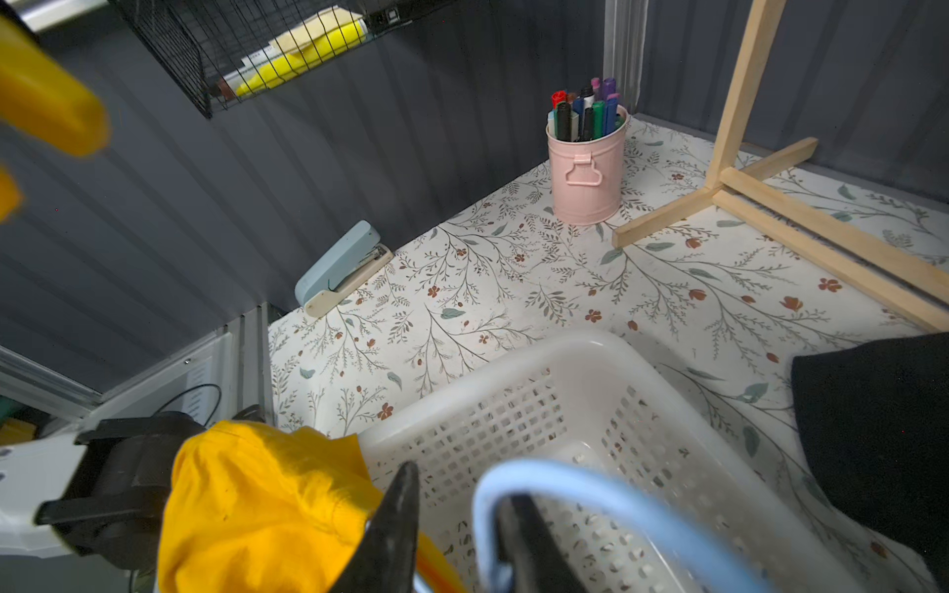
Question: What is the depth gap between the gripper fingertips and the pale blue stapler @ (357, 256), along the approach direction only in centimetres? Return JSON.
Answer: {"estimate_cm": 39.1}

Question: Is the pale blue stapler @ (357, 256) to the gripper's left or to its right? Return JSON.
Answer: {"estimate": "left"}

